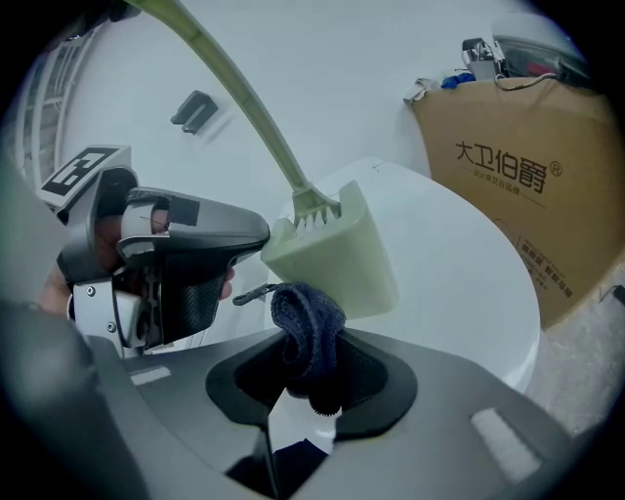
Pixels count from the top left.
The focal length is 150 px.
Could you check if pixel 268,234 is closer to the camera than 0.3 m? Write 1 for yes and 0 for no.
1
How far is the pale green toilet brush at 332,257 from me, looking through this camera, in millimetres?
89 mm
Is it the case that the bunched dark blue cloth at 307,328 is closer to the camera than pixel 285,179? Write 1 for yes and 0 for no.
1
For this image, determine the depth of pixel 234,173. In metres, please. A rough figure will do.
0.59 m
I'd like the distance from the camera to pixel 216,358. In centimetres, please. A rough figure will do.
5 cm
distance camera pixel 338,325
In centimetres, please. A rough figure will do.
10 cm
